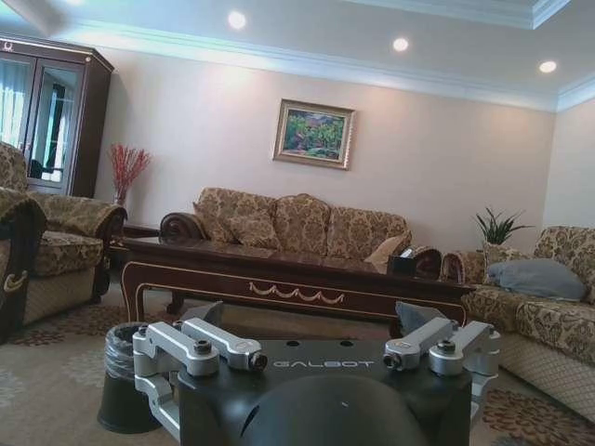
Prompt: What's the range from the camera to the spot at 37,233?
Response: 1.65 m

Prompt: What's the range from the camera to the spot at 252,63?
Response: 3.81 m

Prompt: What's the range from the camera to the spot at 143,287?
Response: 1.71 m

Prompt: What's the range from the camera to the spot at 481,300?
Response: 2.24 m

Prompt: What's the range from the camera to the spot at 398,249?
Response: 2.97 m

